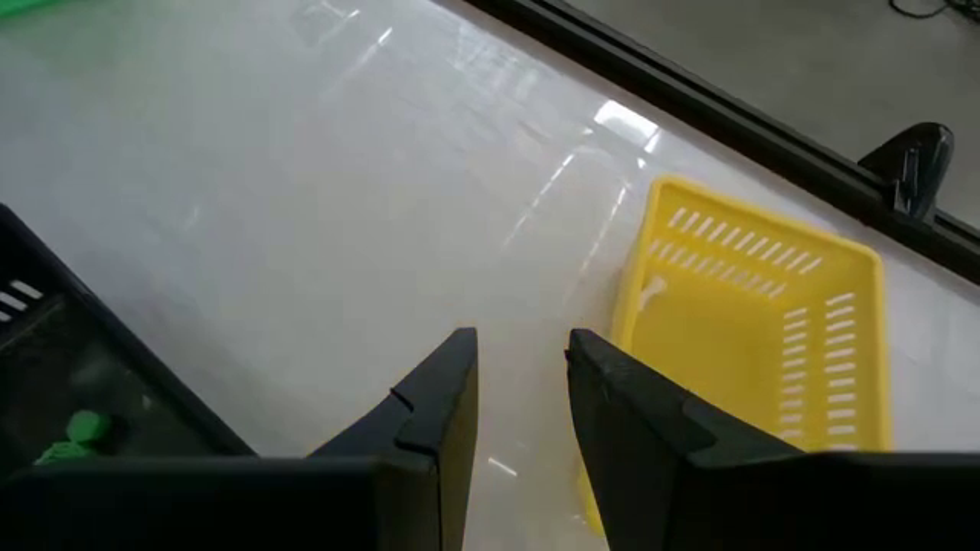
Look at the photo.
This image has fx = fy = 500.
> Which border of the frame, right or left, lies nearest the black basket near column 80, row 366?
left
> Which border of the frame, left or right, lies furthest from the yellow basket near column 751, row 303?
left
